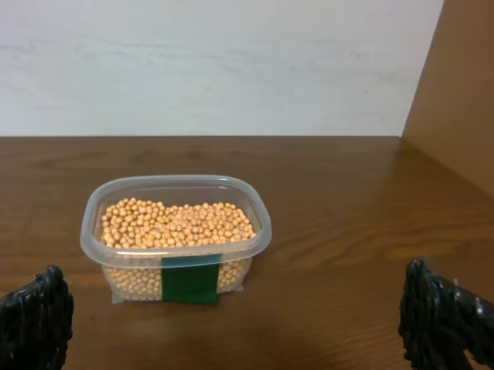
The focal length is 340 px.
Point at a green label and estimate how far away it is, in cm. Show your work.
Pixel: (187, 282)
Edge pixels: (162, 279), (216, 279)
Size in the image = 216 - 162 = 54 px
Physical size: about 4.4 cm
Distance from the camera = focal length * physical size / size in the image = 340 * 4.4 / 54 = 27.7 cm
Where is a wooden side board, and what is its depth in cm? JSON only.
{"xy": [485, 118], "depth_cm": 54.5}
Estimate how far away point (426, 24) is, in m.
0.628
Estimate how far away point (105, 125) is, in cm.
57.9
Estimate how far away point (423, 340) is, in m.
0.081
